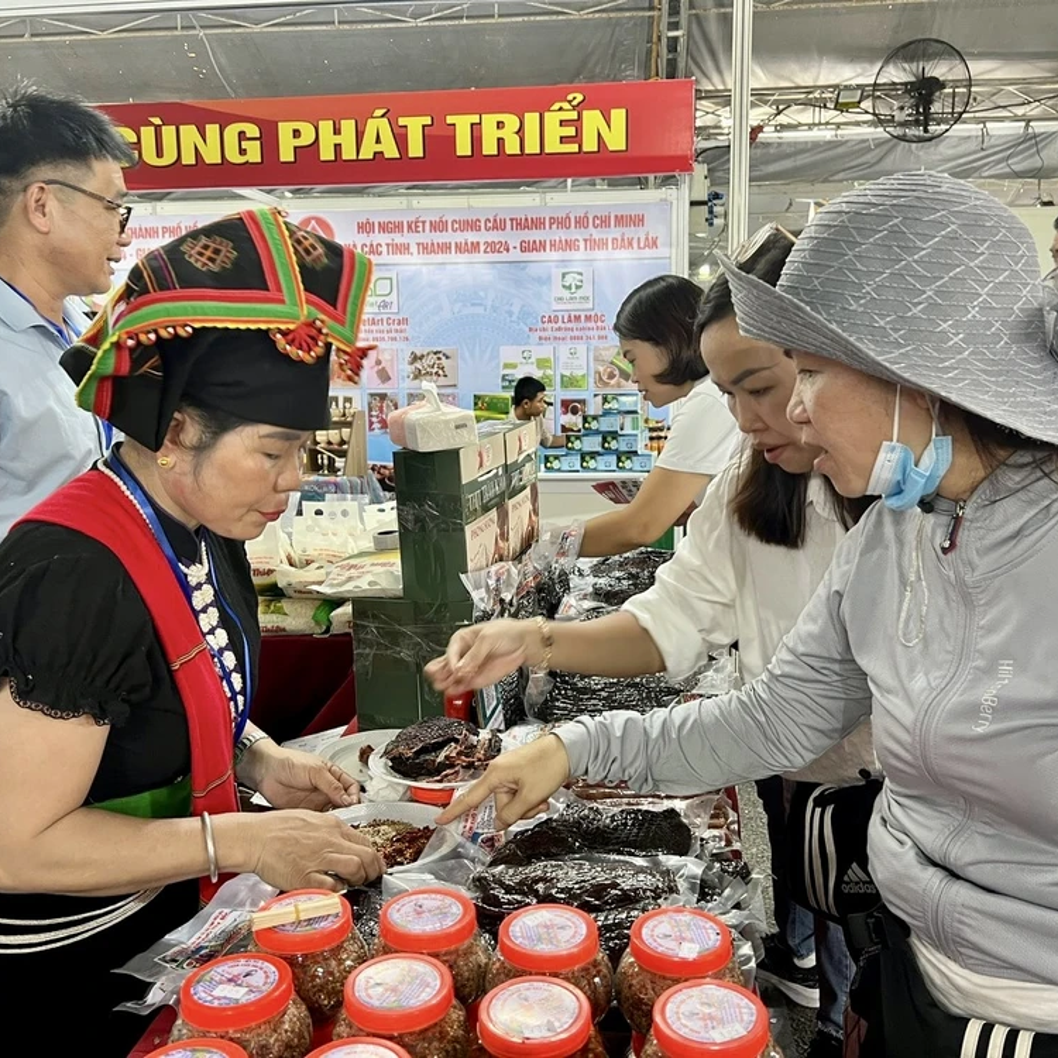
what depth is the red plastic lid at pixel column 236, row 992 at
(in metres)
I'd estimate 1.120 m.

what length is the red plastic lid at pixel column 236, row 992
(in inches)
Roughly 3.8 in.

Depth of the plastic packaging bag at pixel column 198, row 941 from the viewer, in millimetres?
That's 1303 mm.

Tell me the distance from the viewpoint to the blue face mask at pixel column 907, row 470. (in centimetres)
128.3 cm or so.

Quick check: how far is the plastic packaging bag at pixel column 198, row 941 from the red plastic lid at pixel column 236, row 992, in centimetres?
Estimated: 20.1 cm.

